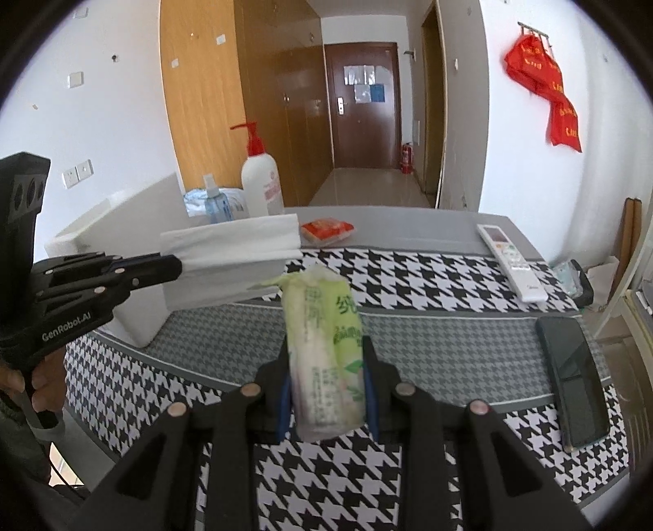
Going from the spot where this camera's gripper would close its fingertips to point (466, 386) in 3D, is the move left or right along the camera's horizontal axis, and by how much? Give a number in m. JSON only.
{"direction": "right", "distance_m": 0.123}

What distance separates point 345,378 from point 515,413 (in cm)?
18.6

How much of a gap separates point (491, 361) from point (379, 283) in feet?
0.533

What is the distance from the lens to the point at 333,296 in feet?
0.350

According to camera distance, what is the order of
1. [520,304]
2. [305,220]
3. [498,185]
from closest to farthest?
[520,304]
[305,220]
[498,185]

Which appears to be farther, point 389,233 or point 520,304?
point 389,233

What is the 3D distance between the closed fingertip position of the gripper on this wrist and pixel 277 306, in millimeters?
166

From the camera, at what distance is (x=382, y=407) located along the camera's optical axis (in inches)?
2.85

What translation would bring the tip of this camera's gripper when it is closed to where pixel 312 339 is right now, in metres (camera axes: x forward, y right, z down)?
(-0.036, -0.007, -0.013)

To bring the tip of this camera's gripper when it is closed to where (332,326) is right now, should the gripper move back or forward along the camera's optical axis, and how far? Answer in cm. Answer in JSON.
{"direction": "back", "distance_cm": 2.9}

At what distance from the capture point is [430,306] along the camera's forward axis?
265 mm

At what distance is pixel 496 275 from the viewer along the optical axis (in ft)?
0.963

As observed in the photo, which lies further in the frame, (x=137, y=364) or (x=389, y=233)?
(x=389, y=233)

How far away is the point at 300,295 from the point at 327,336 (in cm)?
2.0

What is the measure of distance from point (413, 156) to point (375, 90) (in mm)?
1120

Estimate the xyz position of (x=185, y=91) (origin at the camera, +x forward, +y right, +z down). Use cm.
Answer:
(102.5, -86.9, -114.2)

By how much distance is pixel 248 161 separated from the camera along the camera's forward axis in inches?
12.38

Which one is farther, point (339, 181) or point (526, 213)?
point (339, 181)

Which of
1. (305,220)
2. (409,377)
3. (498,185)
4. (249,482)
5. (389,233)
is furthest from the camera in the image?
(498,185)

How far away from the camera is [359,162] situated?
3484 millimetres

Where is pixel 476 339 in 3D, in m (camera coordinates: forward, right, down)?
(0.220, 0.154, 0.063)

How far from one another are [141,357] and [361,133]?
3.764 meters

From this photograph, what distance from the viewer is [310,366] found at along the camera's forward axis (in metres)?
0.088

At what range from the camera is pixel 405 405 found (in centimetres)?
7.0

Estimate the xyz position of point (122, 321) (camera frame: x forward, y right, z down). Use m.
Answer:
(0.208, -0.228, 0.048)

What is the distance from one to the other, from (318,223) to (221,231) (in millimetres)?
237

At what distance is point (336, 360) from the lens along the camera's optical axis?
0.305 feet
